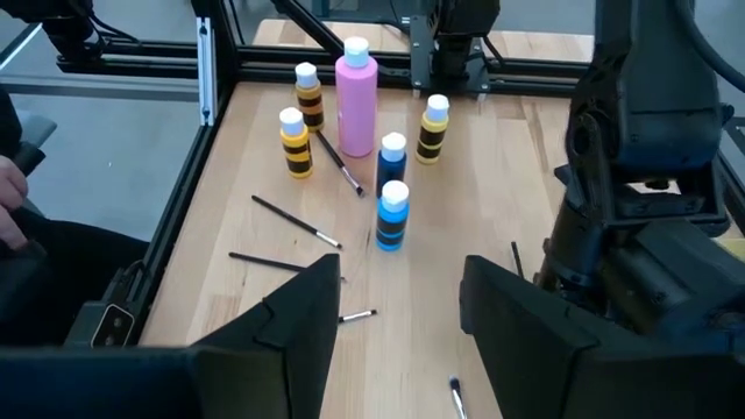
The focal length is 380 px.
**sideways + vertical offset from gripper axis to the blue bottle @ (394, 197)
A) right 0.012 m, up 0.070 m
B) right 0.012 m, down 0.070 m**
B) right 0.012 m, down 0.070 m

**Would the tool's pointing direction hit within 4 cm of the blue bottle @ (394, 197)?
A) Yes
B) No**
B) No

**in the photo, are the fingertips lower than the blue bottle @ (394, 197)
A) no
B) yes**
B) yes

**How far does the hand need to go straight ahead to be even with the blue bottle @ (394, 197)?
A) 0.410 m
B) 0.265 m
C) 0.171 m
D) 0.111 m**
B) 0.265 m

